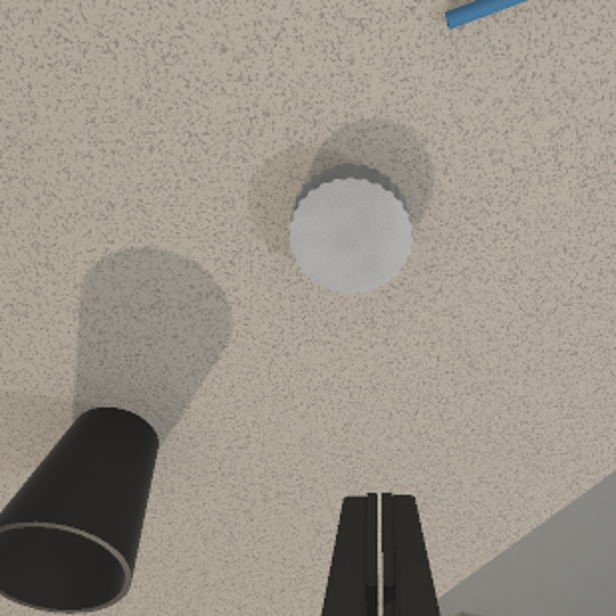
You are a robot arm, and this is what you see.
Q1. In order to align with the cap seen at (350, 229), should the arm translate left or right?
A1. left

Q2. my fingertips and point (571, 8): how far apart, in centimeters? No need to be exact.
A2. roughly 21 cm

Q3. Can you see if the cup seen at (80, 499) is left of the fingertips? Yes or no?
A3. yes

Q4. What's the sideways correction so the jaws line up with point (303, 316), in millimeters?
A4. left by 38 mm

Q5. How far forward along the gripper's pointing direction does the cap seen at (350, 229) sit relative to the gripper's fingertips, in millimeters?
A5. roughly 157 mm

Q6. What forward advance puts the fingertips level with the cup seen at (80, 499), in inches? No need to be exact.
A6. roughly 4 in

